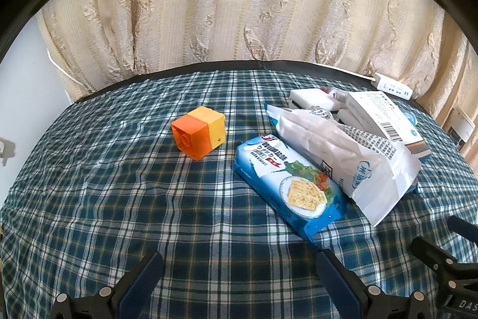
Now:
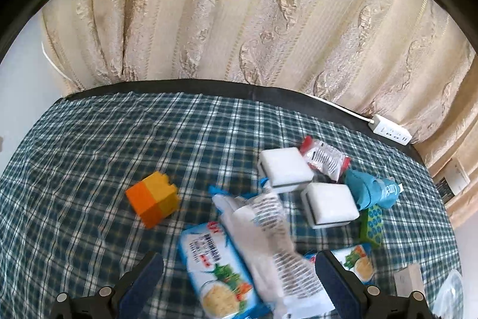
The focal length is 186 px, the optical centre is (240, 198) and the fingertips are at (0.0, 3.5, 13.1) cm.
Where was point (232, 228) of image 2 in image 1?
[291, 126]
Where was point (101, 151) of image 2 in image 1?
[129, 120]
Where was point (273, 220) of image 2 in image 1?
[327, 115]
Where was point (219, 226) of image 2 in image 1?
[272, 136]
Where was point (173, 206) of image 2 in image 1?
[221, 137]
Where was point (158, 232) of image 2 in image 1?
[208, 161]
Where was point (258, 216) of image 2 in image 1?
[314, 112]
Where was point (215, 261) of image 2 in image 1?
[283, 160]
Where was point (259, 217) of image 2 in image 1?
[315, 112]
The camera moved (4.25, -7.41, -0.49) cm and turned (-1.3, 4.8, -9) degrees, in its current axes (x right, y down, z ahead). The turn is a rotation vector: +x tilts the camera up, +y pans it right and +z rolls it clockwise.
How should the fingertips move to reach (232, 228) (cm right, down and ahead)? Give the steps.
Same point in image 1: (291, 126)
Lens distortion: small
Without the rotation = (291, 126) rotated by (1.3, -4.8, 9) degrees = (286, 130)
Disparity in y = 130 − 228 = -98 px
Pixels from centre = 130 − 198 = -68 px
Depth = (focal length × move down − pixels from centre × move ahead) / disparity = (186 × (-7.41) − (-68) × (-0.49)) / (-98) = (-1378.26 − 33.32) / (-98) = -1411.58 / (-98) = 14.4 cm
Right of the camera = (x − centre x) × depth / focal length = (232 − 240) × 14.4 / 186 = -0.6 cm
Down from the camera = (y − centre y) × depth / focal length = (228 − 198) × 14.4 / 186 = 2.3 cm
From the fingertips = (right, down, depth) − fingertips = (-0.6, 2.3, 14.4) − (0.0, 3.5, 13.1) = (-0.6, -1.2, 1.3) cm
Would the fingertips close on that exact spot? no
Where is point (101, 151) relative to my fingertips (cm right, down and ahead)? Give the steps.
Same point in image 1: (129, 120)
Lens distortion: too large to triangulate
Estimated depth ≈ 20.1 cm
Right of the camera ≈ -19.7 cm
Down from the camera ≈ -6.5 cm
From the fingertips = (right, down, depth) − fingertips = (-19.7, -6.5, 20.1) − (0.0, 3.5, 13.1) = (-19.7, -10.0, 7.0) cm
Would the fingertips close on that exact spot? no
